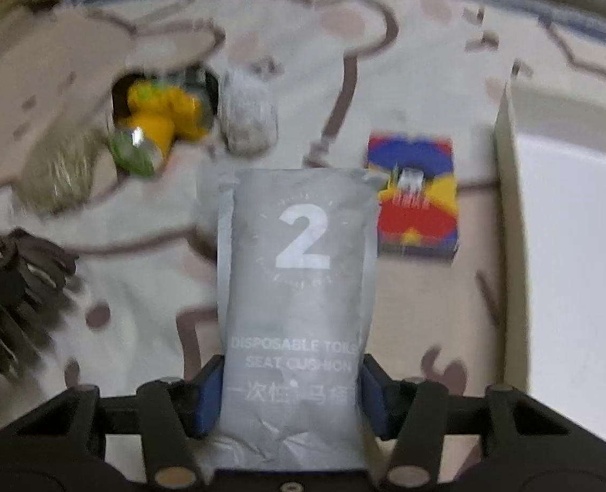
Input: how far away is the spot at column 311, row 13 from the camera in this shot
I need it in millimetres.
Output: 372 mm
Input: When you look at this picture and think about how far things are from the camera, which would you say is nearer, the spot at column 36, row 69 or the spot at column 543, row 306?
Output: The spot at column 543, row 306
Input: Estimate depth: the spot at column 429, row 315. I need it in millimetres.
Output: 216 mm
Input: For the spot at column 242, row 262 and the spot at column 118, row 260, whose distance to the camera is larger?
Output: The spot at column 118, row 260
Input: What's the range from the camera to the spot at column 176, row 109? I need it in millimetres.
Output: 292 mm
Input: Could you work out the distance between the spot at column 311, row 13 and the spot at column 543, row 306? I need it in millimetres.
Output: 355 mm
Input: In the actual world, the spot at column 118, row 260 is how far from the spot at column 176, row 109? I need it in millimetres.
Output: 127 mm
